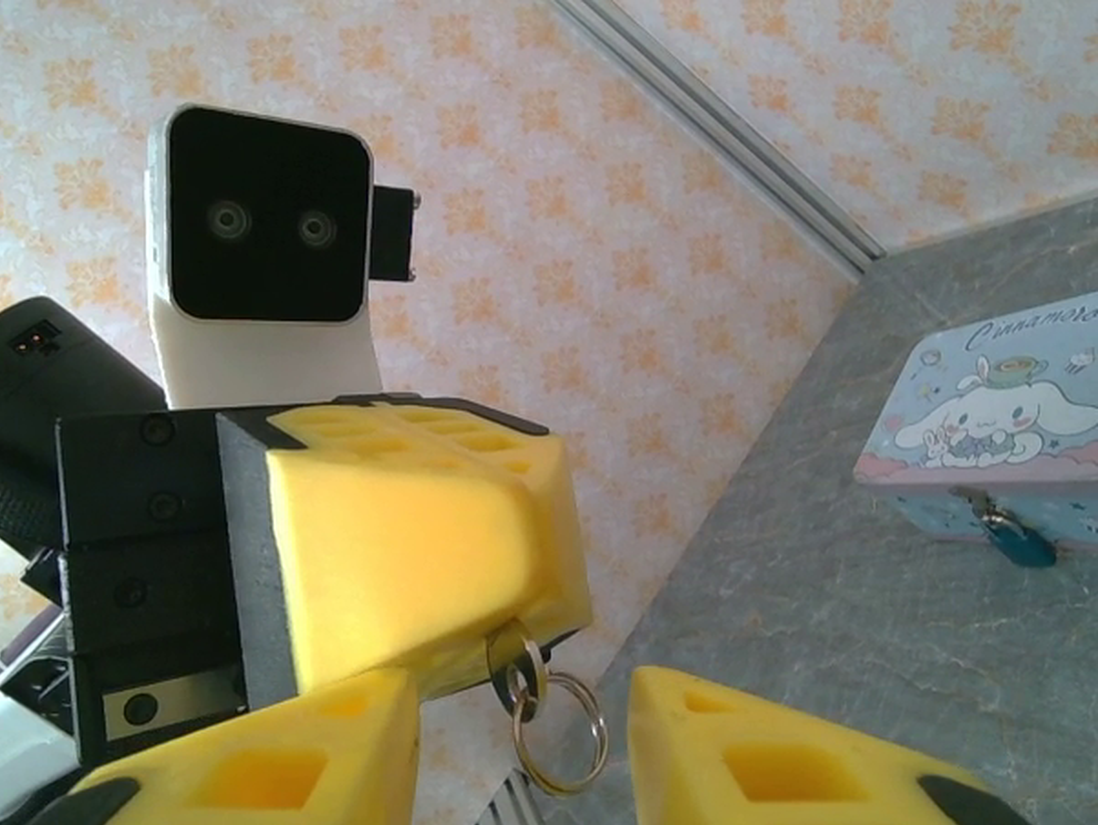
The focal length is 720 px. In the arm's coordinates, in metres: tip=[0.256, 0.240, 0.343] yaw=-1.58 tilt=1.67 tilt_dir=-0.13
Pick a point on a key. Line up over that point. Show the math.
Key: at (517, 659)
Where the gripper would land: (524, 700)
Gap right in the image: about 0.004 m
Gap up in the image: about 0.000 m
Image right, in the arm's axes = (cos(yaw), sin(yaw)) = (cos(-1.58), sin(-1.58)) = (-0.009, -1.000)
Image up, in the arm's axes = (-sin(yaw), cos(yaw)) = (1.000, -0.009)
Move = gap right * image right + gap up * image up = 0.004 * (-0.009, -1.000) + 0.000 * (1.000, -0.009) = (0.000, -0.004) m
Target = tip + move = (0.256, 0.240) + (0.000, -0.004) = (0.256, 0.236) m
Length of the move = sqrt(0.000^2 + (-0.004)^2) = 0.004 m
Lined up to begin with (within 0.02 m)? 0.004 < 0.02, so yes
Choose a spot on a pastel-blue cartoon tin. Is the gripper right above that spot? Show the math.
Pastel-blue cartoon tin: at (989, 424)
Where the gripper would land: (524, 700)
Gap right in the image: about 0.129 m
Gap up in the image: about 0.315 m
Image right, in the arm's axes = (cos(yaw), sin(yaw)) = (cos(-1.58), sin(-1.58)) = (-0.009, -1.000)
Image up, in the arm's axes = (-sin(yaw), cos(yaw)) = (1.000, -0.009)
Move = gap right * image right + gap up * image up = 0.129 * (-0.009, -1.000) + 0.315 * (1.000, -0.009) = (0.314, -0.132) m
Target = tip + move = (0.256, 0.240) + (0.314, -0.132) = (0.570, 0.108) m
Length of the move = sqrt(0.314^2 + (-0.132)^2) = 0.341 m
Lined up (within 0.02 m)? 0.341 >= 0.02, so no
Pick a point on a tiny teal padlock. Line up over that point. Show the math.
Tiny teal padlock: at (1018, 535)
Where the gripper would land: (524, 700)
Gap right in the image: about 0.092 m
Gap up in the image: about 0.295 m
Image right, in the arm's axes = (cos(yaw), sin(yaw)) = (cos(-1.58), sin(-1.58)) = (-0.009, -1.000)
Image up, in the arm's axes = (-sin(yaw), cos(yaw)) = (1.000, -0.009)
Move = gap right * image right + gap up * image up = 0.092 * (-0.009, -1.000) + 0.295 * (1.000, -0.009) = (0.294, -0.095) m
Target = tip + move = (0.256, 0.240) + (0.294, -0.095) = (0.550, 0.145) m
Length of the move = sqrt(0.294^2 + (-0.095)^2) = 0.309 m
Lined up to begin with (within 0.02 m)? 0.309 >= 0.02, so no
